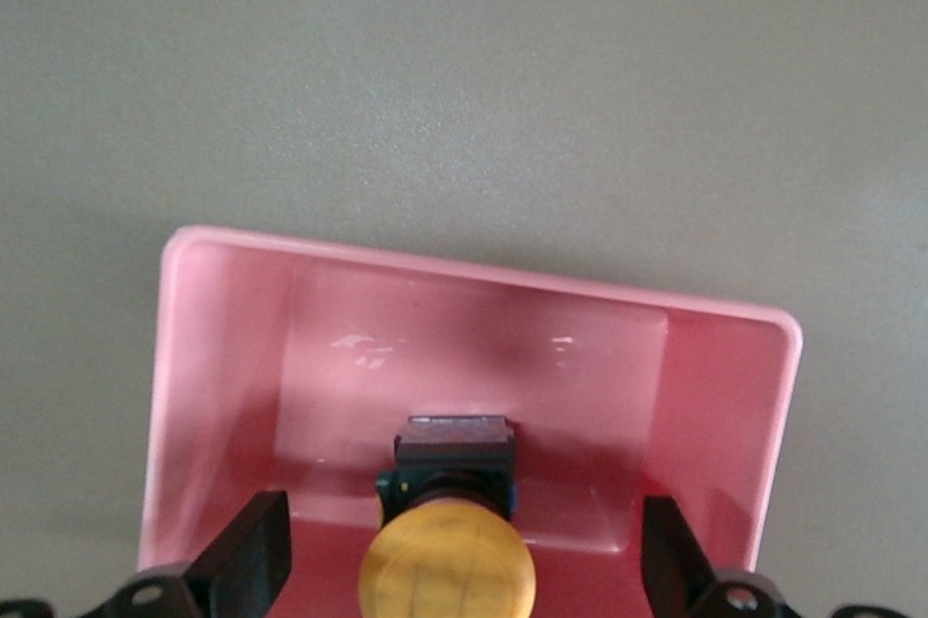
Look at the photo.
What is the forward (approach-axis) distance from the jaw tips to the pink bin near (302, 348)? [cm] 4.5 centimetres
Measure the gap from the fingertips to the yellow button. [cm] 3.3 centimetres
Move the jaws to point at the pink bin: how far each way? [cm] 5.8 centimetres left; 3.5 centimetres up
